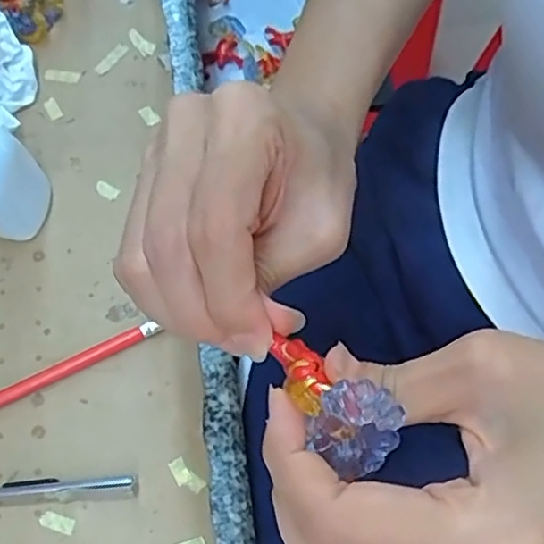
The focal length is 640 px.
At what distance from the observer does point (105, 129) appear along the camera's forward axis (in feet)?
1.286

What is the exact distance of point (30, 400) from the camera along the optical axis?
1.037 feet

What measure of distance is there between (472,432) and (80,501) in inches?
7.86

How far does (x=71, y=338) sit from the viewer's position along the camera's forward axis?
0.331 metres

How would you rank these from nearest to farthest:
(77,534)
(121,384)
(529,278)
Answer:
(77,534)
(121,384)
(529,278)

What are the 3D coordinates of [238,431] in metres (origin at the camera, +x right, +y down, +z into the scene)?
(-0.018, 0.083, 0.324)

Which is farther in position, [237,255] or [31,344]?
[31,344]

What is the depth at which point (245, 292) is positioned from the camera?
18.7cm

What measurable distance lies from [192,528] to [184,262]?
16.5cm

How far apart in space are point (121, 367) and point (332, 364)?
16.2 cm

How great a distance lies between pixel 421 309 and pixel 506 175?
0.399 feet

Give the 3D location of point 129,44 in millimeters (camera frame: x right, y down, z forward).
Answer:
(-91, -140, 420)

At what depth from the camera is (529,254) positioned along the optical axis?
35.6cm

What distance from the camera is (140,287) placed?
19.9cm

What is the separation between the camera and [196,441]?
0.314 meters

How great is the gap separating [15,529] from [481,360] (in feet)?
0.767

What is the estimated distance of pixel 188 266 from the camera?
0.188 m

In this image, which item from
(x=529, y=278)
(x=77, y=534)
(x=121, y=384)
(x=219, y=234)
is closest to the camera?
(x=219, y=234)

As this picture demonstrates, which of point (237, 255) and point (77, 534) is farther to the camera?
point (77, 534)

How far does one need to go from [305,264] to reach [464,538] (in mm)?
103

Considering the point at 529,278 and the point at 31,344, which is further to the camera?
the point at 529,278

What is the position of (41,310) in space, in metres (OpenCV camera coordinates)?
(-0.125, 0.022, 0.339)

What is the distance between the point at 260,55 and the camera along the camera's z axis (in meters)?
0.731
